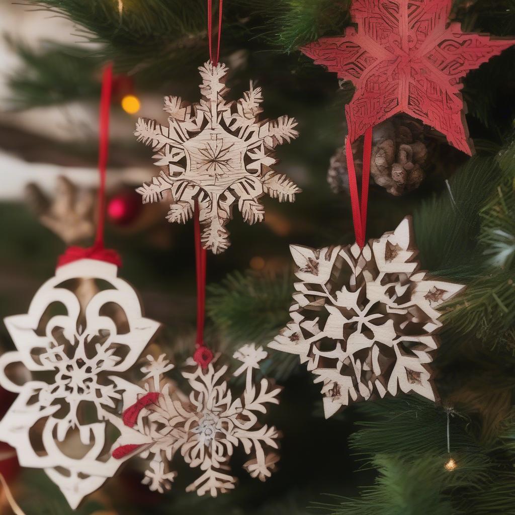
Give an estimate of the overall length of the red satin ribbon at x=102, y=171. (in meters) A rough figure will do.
0.10 meters

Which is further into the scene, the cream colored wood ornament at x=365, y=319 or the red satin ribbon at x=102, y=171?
the red satin ribbon

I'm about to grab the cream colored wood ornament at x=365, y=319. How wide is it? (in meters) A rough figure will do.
0.08 meters

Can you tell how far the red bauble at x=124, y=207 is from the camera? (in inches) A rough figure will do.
19 inches

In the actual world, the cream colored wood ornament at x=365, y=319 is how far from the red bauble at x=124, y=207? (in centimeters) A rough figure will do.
19 centimeters

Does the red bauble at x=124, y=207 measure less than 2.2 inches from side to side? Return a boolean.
true

